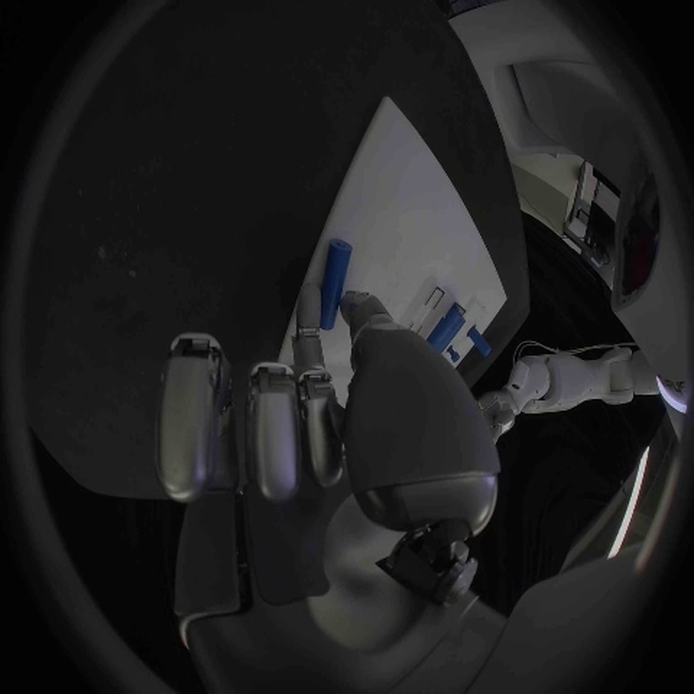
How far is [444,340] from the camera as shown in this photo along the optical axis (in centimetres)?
20.1

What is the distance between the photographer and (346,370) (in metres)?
0.201

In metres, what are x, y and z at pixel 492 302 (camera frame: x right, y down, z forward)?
(0.265, -0.061, 0.281)

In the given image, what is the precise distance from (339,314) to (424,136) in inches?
4.89

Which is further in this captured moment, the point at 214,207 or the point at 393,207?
the point at 393,207

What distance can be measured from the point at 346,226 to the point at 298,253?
0.033 meters

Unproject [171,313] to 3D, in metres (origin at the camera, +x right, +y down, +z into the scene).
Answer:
(-0.116, -0.018, 0.101)

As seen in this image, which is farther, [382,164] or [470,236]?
[470,236]

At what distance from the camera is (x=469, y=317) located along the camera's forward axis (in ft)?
0.836

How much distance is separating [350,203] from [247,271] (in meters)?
0.072

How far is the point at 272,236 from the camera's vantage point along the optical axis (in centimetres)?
10.5

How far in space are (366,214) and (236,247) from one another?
8.2cm

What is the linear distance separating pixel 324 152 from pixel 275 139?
2.7 cm

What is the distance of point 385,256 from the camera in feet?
0.459

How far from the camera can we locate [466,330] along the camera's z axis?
27.5 centimetres

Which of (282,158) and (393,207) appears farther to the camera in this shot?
(393,207)

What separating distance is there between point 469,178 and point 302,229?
15.1 cm

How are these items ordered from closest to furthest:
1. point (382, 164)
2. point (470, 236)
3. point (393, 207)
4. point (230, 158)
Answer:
point (230, 158), point (382, 164), point (393, 207), point (470, 236)

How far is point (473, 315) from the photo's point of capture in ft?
0.857

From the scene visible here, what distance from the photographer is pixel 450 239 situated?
0.517 feet

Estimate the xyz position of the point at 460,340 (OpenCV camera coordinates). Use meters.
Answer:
(0.196, -0.007, 0.289)

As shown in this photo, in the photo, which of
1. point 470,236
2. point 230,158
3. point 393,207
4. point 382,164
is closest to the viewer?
point 230,158

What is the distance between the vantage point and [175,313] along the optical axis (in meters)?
0.103
